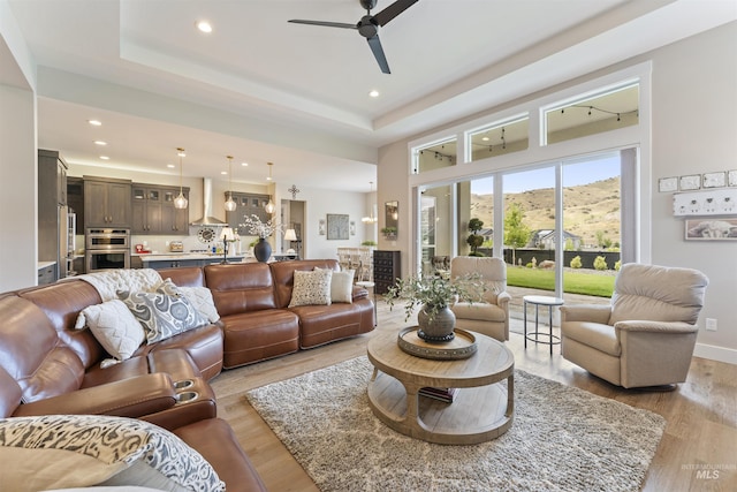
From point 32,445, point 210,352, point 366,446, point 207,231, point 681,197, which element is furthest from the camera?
point 207,231

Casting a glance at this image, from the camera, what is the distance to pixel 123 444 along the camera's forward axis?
0.64 m

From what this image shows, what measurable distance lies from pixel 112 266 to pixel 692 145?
10313 millimetres

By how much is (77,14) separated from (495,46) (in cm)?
414

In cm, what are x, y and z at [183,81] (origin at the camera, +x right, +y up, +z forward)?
(-236, 211, 396)

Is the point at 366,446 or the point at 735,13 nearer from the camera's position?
the point at 366,446

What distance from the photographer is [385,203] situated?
6.84 m

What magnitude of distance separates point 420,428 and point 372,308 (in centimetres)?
211

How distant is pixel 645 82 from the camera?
3441 millimetres

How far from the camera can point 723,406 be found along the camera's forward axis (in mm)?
2291

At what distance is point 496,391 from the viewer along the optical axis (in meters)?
2.40

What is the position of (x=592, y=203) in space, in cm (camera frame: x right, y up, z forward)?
(294, 56, 406)

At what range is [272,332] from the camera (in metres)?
3.12

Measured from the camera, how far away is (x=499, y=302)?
3531 millimetres

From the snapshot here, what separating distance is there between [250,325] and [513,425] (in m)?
2.36

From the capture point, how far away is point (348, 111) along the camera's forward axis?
5441 mm

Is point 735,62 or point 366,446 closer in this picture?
point 366,446

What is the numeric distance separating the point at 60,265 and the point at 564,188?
293 inches

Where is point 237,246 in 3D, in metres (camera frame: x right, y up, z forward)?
(-3.66, 0.00, 8.66)

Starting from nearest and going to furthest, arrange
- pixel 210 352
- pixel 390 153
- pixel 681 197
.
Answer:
pixel 210 352
pixel 681 197
pixel 390 153

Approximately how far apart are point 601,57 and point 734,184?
73.5 inches

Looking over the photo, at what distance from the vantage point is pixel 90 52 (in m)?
3.31

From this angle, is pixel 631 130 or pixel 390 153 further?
pixel 390 153
